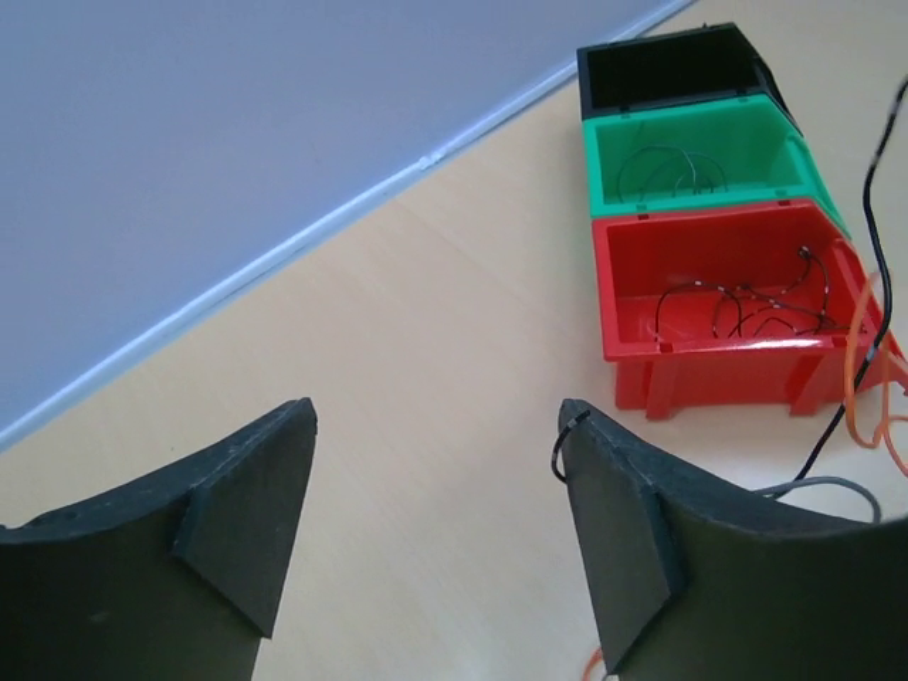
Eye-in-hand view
- the red plastic bin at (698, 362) lateral offset from jaws (centimetres): right 14.6
- TCP advance needed to reach the red plastic bin (centimetres): 11.4
